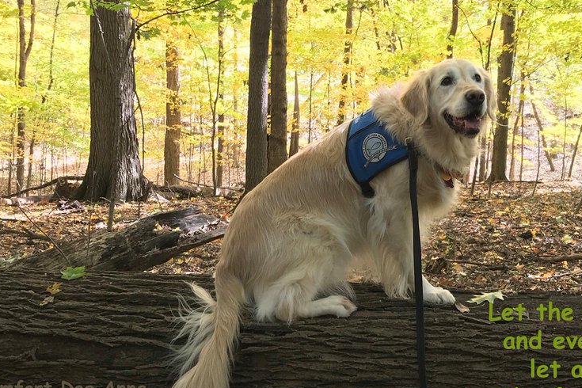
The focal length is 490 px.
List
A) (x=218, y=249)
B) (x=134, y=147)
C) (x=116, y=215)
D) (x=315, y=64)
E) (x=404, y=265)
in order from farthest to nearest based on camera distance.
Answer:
(x=315, y=64)
(x=134, y=147)
(x=116, y=215)
(x=218, y=249)
(x=404, y=265)

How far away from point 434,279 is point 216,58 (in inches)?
393

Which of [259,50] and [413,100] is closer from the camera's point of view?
[413,100]

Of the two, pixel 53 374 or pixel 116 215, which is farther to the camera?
pixel 116 215

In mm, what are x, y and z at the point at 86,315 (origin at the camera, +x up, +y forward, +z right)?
(-610, 2633, -1011)

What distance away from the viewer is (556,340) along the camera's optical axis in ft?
7.09

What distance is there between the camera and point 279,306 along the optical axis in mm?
2574

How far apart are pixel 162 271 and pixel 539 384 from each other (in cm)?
360

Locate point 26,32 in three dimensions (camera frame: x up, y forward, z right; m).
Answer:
(5.25, 17.19, -8.49)

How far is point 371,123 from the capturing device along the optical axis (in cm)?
293

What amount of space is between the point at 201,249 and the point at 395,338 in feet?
11.4

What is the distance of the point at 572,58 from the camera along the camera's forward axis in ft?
32.1

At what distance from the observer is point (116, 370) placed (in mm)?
2459

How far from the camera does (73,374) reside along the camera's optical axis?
246 centimetres

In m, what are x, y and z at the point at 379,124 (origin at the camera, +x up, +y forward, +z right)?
(0.41, 2.90, 0.53)

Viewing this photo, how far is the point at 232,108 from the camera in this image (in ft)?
53.7

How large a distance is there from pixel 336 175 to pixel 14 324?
1.78 m

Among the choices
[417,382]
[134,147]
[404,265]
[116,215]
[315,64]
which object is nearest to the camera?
[417,382]

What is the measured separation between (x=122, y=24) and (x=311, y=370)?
24.4 feet

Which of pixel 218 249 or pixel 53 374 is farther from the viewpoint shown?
pixel 218 249

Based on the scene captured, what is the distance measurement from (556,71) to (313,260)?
1613 cm

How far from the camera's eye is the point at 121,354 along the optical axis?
2.49 meters

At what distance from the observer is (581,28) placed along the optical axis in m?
7.97
